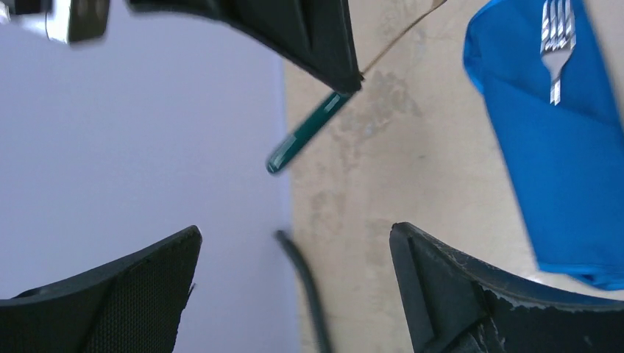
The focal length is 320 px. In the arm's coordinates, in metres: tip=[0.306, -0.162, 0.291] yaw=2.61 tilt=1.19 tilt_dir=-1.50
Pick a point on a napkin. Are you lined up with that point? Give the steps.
Napkin: at (562, 140)
Where the gripper would land if lowered vertically: (528, 214)
Error right in the picture ≈ 0.030 m
Error up in the picture ≈ 0.066 m
Picture right, in the arm's axes = (cos(yaw), sin(yaw)) = (cos(2.61), sin(2.61)) = (-0.862, 0.507)
Picture up, in the arm's axes = (-sin(yaw), cos(yaw)) = (-0.507, -0.862)
Move = error right × picture right + error up × picture up = 0.030 × (-0.862, 0.507) + 0.066 × (-0.507, -0.862) = (-0.059, -0.042) m
New position = tip + move = (0.306, -0.162) + (-0.059, -0.042) = (0.247, -0.204) m
Length of the move = √((-0.059)² + (-0.042)²) = 0.072 m
Lined up (within 0.02 m)? 0.072 ≥ 0.02, so no
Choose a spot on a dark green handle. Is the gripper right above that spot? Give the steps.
Dark green handle: at (297, 139)
Where the gripper would land if lowered vertically: (528, 214)
Error right in the picture ≈ -0.050 m
Error up in the picture ≈ 0.053 m
Picture right, in the arm's axes = (cos(yaw), sin(yaw)) = (cos(2.61), sin(2.61)) = (-0.862, 0.507)
Picture up, in the arm's axes = (-sin(yaw), cos(yaw)) = (-0.507, -0.862)
Move = error right × picture right + error up × picture up = -0.050 × (-0.862, 0.507) + 0.053 × (-0.507, -0.862) = (0.016, -0.071) m
New position = tip + move = (0.306, -0.162) + (0.016, -0.071) = (0.322, -0.233) m
Length of the move = √(0.016² + (-0.071)²) = 0.073 m
Lined up (within 0.02 m)? 0.073 ≥ 0.02, so no
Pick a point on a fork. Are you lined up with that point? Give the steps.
Fork: at (558, 29)
Where the gripper would land if lowered vertically: (528, 214)
Error right in the picture ≈ 0.027 m
Error up in the picture ≈ 0.168 m
Picture right, in the arm's axes = (cos(yaw), sin(yaw)) = (cos(2.61), sin(2.61)) = (-0.862, 0.507)
Picture up, in the arm's axes = (-sin(yaw), cos(yaw)) = (-0.507, -0.862)
Move = error right × picture right + error up × picture up = 0.027 × (-0.862, 0.507) + 0.168 × (-0.507, -0.862) = (-0.108, -0.131) m
New position = tip + move = (0.306, -0.162) + (-0.108, -0.131) = (0.198, -0.293) m
Length of the move = √((-0.108)² + (-0.131)²) = 0.170 m
Lined up (within 0.02 m)? 0.170 ≥ 0.02, so no
